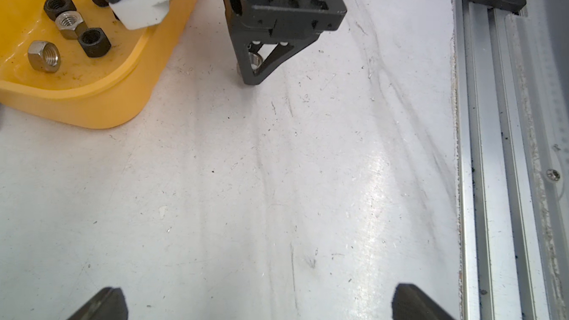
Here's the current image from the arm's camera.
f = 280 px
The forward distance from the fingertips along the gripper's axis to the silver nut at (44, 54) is 180 millimeters.
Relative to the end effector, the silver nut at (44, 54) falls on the left.
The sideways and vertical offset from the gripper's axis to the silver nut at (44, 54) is 171 millimeters to the left and 36 millimeters up.
